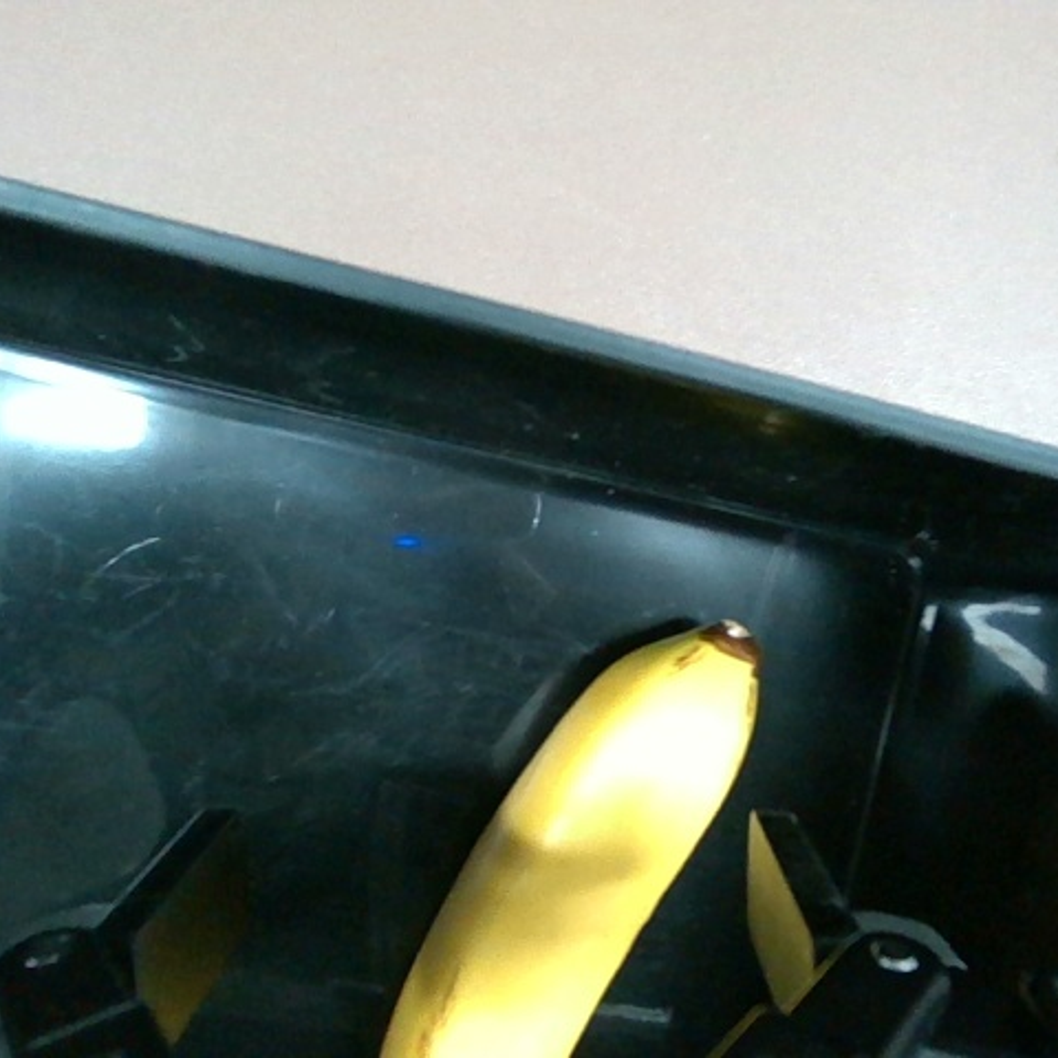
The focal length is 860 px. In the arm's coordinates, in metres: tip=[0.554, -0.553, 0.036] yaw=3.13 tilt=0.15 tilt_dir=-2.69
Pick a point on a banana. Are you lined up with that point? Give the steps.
Banana: pixel (600, 847)
Where the gripper would land: (496, 852)
Error right in the image ≈ 0.020 m
Error up in the image ≈ 0.002 m
Image right, in the arm's axes = (cos(yaw), sin(yaw)) = (cos(3.13), sin(3.13)) = (-1.000, 0.012)
Image up, in the arm's axes = (-sin(yaw), cos(yaw)) = (-0.012, -1.000)
Move = error right × image right + error up × image up = 0.020 × (-1.000, 0.012) + 0.002 × (-0.012, -1.000) = (-0.020, -0.002) m
New position = tip + move = (0.554, -0.553) + (-0.020, -0.002) = (0.534, -0.555) m
Distance to move = √((-0.020)² + (-0.002)²) = 0.02010 m
Lined up (within 0.02 m)? 0.02010 ≥ 0.02, so no
